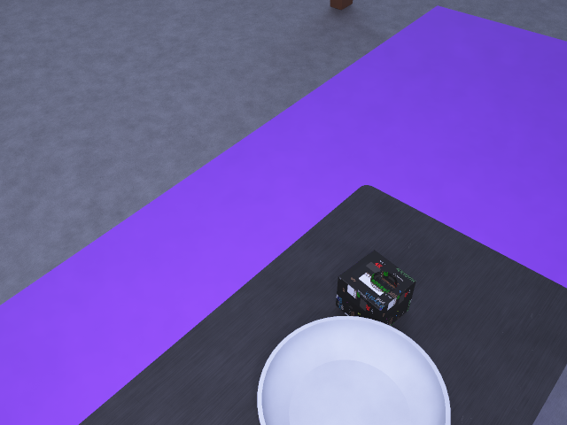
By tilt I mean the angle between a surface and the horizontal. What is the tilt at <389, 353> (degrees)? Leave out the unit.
46
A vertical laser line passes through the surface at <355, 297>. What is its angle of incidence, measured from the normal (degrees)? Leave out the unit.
89
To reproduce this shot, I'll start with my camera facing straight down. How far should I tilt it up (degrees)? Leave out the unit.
46
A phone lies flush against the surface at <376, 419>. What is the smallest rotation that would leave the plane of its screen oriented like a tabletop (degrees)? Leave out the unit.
0
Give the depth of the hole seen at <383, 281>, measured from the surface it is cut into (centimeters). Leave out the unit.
0.9
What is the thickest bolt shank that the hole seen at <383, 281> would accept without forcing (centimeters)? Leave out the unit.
2.9
